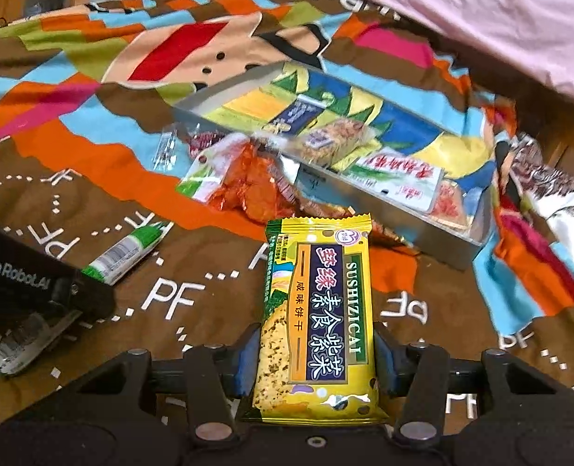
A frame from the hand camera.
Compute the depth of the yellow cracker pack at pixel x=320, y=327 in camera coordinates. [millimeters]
I'd estimate 134 mm.
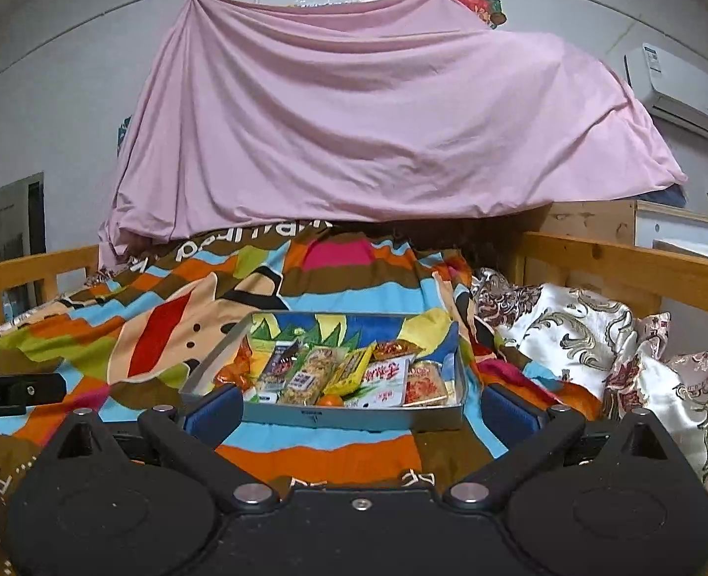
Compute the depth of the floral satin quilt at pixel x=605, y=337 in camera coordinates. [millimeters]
I'd estimate 383 mm.
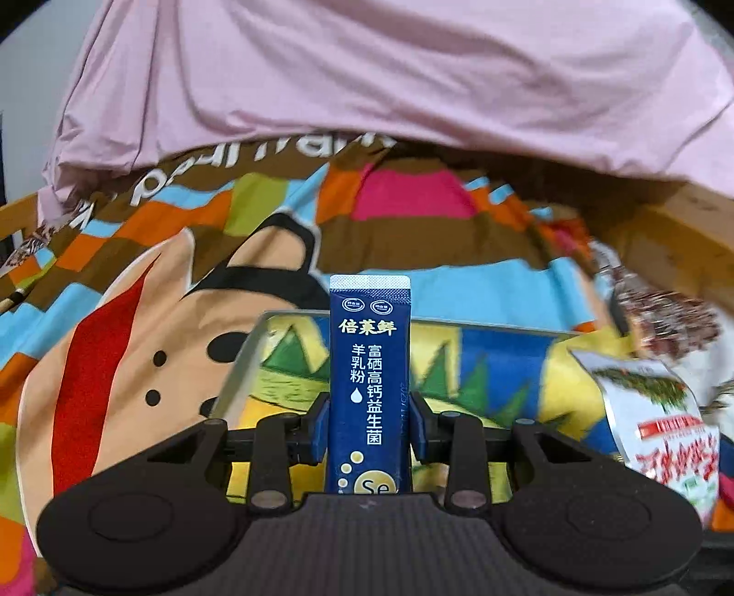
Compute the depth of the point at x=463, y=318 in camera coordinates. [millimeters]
I'd estimate 317 mm.
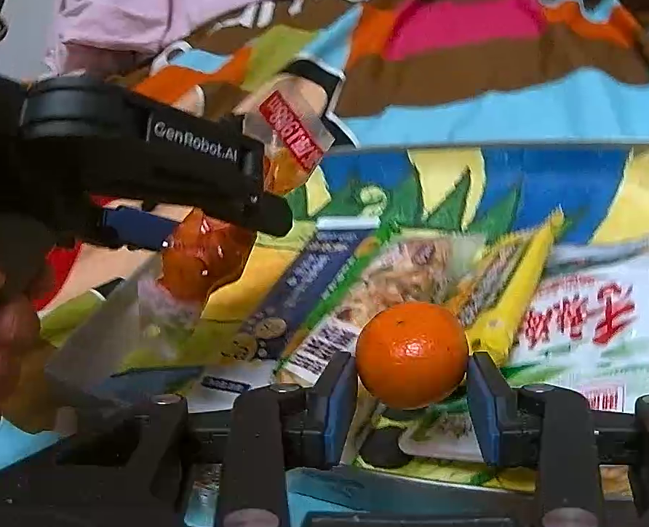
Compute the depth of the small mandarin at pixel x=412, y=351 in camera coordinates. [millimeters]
I'd estimate 135 mm.
